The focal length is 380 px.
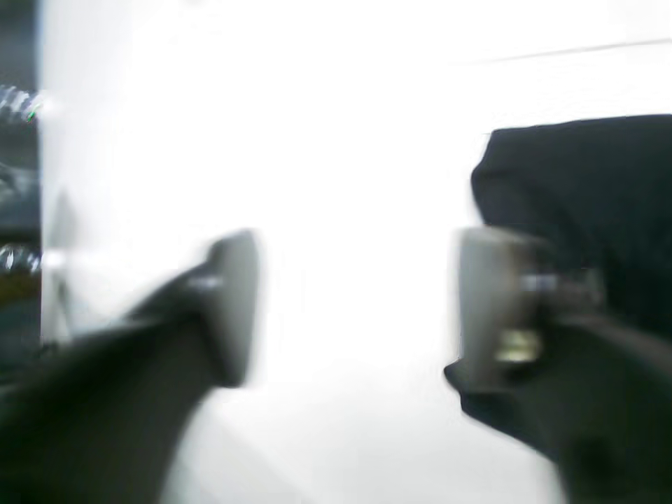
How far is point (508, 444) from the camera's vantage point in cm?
24.7

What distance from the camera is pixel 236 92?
0.452 m

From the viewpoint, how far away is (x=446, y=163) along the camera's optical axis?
0.269m

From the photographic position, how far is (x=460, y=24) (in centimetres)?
25.6

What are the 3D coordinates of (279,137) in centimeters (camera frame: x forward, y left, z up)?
(40.3, 5.8, 11.9)

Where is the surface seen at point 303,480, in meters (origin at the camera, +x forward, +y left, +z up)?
(0.414, 0.035, -0.249)

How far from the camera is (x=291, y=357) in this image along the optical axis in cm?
41.7

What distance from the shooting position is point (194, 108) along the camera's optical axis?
1.721 feet

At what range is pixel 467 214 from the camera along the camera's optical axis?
0.851 feet

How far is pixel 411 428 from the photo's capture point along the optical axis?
0.303 m

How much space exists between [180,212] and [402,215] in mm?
398

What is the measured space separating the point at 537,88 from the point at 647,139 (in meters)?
0.068

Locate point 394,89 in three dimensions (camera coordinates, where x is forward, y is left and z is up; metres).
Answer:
(0.296, -0.046, 0.127)

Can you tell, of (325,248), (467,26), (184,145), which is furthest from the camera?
(184,145)

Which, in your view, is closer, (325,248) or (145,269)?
(325,248)

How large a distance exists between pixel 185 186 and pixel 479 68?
0.442 meters

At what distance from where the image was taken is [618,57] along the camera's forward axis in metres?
0.196

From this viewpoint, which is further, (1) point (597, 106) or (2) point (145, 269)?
(2) point (145, 269)

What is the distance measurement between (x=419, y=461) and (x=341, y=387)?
96 mm

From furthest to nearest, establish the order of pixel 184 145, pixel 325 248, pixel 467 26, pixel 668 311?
pixel 184 145 → pixel 325 248 → pixel 467 26 → pixel 668 311

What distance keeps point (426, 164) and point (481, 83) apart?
65 millimetres

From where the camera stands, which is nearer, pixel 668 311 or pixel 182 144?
pixel 668 311

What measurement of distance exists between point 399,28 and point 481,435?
30.8 cm
